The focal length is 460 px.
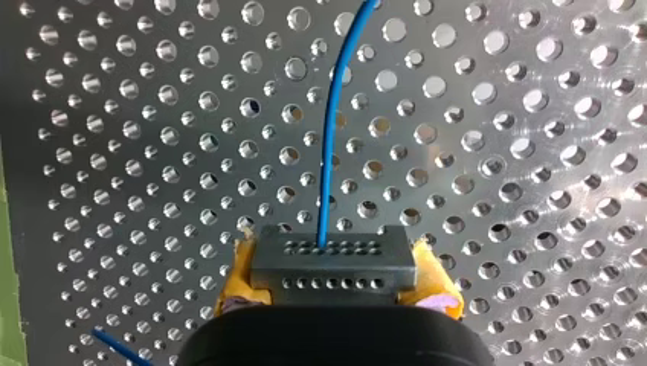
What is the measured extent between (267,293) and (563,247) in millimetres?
149

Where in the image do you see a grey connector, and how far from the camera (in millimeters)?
(333,255), 120 millimeters

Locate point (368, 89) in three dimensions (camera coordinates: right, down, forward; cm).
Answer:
(1.8, -4.6, 19.8)

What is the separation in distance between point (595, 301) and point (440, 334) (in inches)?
6.75

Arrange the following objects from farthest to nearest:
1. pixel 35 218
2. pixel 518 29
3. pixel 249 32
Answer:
pixel 35 218
pixel 249 32
pixel 518 29

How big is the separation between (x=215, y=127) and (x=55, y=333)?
0.18m

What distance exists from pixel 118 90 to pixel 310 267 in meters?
0.16

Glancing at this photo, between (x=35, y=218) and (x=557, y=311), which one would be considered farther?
(x=35, y=218)

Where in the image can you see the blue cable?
(328,138)

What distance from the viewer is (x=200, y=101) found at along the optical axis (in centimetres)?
21.5

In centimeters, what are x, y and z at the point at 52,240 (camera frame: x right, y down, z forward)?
(-15.5, 2.5, 26.3)

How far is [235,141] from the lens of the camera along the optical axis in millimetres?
219

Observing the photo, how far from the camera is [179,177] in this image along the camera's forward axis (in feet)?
0.77

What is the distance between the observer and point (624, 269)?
0.671 feet

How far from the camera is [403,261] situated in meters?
0.12

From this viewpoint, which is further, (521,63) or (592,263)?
(592,263)

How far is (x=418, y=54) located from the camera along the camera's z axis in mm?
191

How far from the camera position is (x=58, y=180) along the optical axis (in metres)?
0.25

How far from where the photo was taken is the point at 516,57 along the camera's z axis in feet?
0.60
